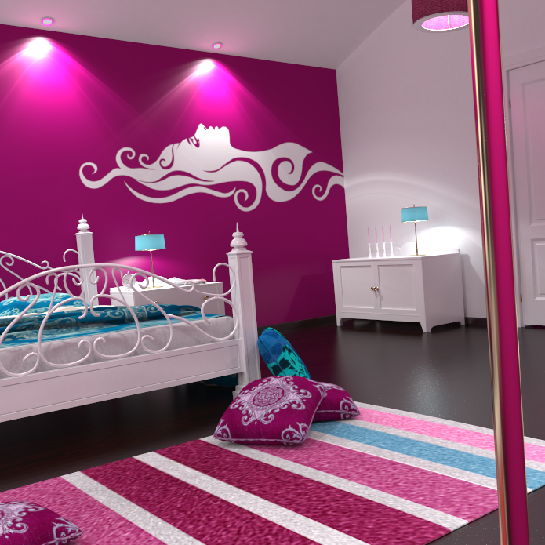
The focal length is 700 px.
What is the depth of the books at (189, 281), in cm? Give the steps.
Edges: (174, 281), (207, 281)
Actual span ~ 26.5 cm
Apparent span = 207 - 174 = 33 px
Distance = focal length * actual span / apparent span = 700 * 26.5 / 33 = 562.1 cm
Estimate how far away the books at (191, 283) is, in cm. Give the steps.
Edges: (174, 282), (207, 281)
Actual span ~ 26.8 cm
Apparent span = sqrt((207 - 174)**2 + (282 - 281)**2) = 33 px
Distance = focal length * actual span / apparent span = 700 * 26.8 / 33 = 568.5 cm
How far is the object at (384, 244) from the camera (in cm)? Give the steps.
Edges: (383, 226), (383, 257)
Actual span ~ 27.5 cm
Apparent span = 257 - 226 = 31 px
Distance = focal length * actual span / apparent span = 700 * 27.5 / 31 = 621.0 cm
